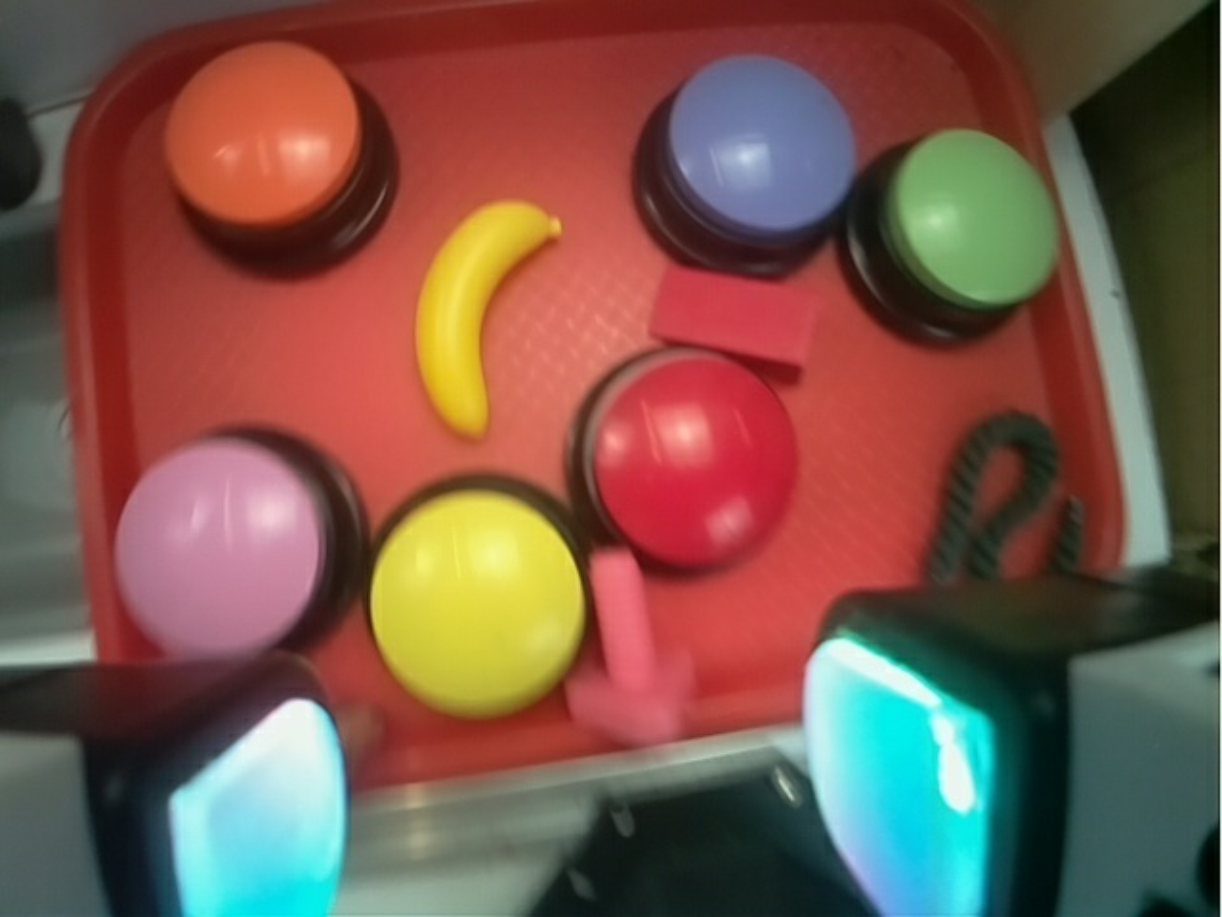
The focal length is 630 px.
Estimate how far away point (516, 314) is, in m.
0.25
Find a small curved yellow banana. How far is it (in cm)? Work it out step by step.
Position in the image: (503, 230)
Endpoints: (435, 409), (513, 201)
Size in the image = √((513 − 435)² + (409 − 201)²) = 222 px
True size ≈ 8.4 cm
Distance = focal length × true size / size in the image = 630 × 8.4 / 222 = 23.8 cm
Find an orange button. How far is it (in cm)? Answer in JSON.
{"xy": [264, 125], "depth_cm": 21.3}
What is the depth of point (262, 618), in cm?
20.5
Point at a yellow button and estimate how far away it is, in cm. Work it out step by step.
Position in the image: (478, 597)
Endpoints: (478, 490), (478, 717)
Size in the image = 717 − 490 = 227 px
True size ≈ 7.7 cm
Distance = focal length × true size / size in the image = 630 × 7.7 / 227 = 21.4 cm
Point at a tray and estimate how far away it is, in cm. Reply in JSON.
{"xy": [510, 100], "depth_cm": 25.5}
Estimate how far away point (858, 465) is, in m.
0.25
